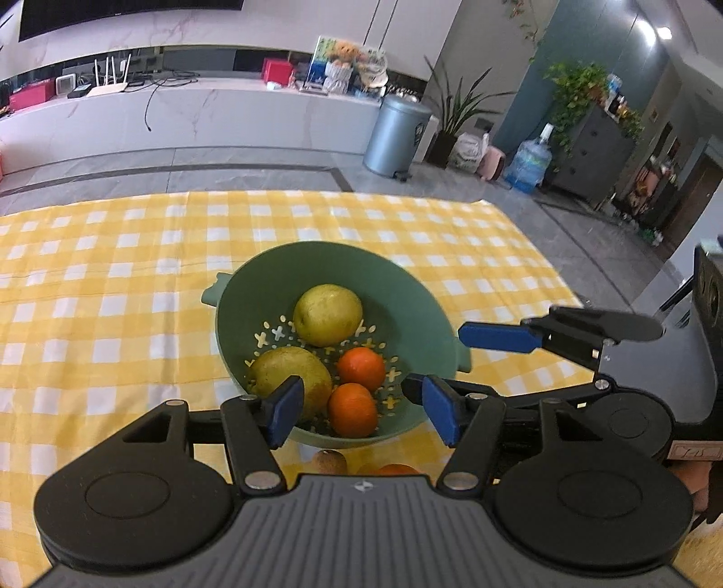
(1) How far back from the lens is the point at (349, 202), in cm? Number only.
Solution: 54.2
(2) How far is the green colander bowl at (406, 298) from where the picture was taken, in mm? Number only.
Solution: 330
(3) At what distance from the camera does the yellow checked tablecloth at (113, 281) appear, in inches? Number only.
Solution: 11.8
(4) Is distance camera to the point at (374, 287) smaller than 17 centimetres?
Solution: no
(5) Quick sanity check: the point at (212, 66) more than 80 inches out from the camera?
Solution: no
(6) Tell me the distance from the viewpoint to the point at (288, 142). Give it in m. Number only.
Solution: 1.521
